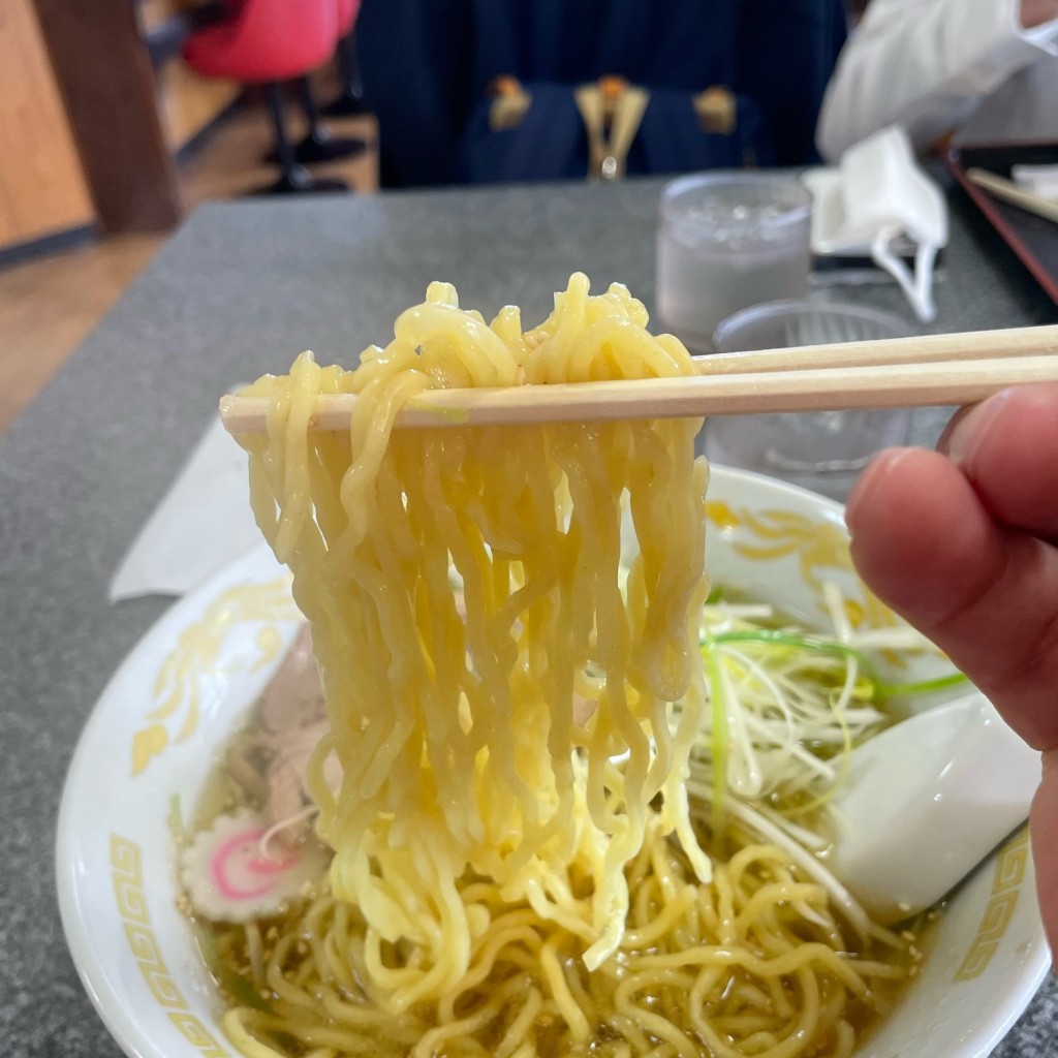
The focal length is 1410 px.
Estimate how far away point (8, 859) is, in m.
0.408
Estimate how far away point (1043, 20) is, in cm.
70.3
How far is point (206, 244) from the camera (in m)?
0.711
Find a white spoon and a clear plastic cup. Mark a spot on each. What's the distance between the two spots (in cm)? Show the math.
White spoon: at (929, 804), depth ≈ 37.3 cm
Clear plastic cup: at (799, 433), depth ≈ 51.4 cm
Difference across the image ≈ 10.8 cm
Depth difference = 51.4 − 37.3 = 14.1 cm
Total distance = √(difference across the image² + depth difference²) = √(10.8² + 14.1²) = 17.8 cm
